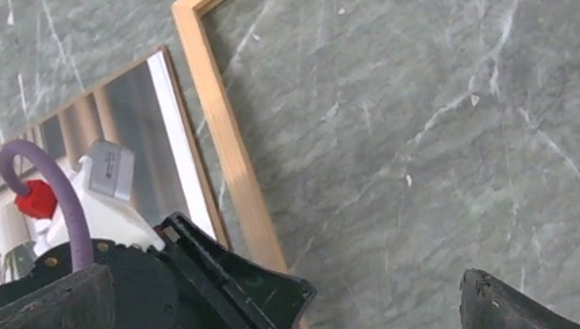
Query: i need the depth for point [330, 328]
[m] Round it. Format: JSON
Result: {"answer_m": 0.42}
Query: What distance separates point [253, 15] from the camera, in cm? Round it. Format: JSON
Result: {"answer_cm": 52}
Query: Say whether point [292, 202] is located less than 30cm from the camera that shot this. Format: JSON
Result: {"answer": false}
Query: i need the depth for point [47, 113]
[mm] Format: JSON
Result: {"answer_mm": 587}
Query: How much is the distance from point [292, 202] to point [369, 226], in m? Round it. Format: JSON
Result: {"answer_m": 0.07}
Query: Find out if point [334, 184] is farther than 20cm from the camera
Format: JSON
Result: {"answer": true}
